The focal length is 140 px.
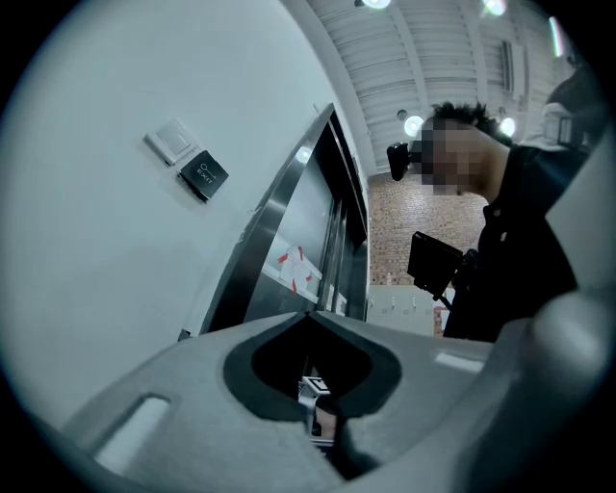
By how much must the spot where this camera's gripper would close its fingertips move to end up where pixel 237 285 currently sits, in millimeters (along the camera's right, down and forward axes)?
(-164, 36, 184)

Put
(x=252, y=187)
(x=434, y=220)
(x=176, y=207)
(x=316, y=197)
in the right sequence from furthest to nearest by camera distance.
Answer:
(x=434, y=220) → (x=316, y=197) → (x=252, y=187) → (x=176, y=207)

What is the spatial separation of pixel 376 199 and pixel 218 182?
4.131m

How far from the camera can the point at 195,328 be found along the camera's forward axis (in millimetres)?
231

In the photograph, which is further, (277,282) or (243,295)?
(277,282)

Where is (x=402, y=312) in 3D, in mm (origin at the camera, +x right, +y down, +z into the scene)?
(1239, 893, 1614)

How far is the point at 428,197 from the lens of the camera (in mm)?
2960

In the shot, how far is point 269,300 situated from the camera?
26.48 inches

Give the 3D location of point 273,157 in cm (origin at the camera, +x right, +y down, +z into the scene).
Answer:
(-13.4, -33.7, 50.3)

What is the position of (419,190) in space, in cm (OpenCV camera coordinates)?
(299.6, -148.1, 324.5)

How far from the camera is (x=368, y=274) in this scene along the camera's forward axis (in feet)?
7.038

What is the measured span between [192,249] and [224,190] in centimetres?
16.8

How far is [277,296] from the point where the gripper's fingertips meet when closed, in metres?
0.677

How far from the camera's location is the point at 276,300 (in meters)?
0.718

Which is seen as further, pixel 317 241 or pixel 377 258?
pixel 377 258

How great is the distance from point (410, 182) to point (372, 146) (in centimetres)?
171.6

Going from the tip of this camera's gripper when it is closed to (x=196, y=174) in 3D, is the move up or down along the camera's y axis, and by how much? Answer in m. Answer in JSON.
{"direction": "up", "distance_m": 0.205}

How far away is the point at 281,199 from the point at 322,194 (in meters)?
1.096

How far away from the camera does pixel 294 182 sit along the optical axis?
0.527m

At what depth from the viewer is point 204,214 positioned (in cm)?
28.2

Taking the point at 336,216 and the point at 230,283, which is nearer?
the point at 230,283

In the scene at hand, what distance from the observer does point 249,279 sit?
12.80 inches

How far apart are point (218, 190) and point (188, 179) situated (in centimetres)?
8.3

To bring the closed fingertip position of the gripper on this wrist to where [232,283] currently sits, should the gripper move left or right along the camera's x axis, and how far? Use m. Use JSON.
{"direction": "left", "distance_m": 0.171}

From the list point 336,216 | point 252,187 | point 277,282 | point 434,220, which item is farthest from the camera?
point 434,220

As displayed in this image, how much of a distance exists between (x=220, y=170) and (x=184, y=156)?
94 millimetres

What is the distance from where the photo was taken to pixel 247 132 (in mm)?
390
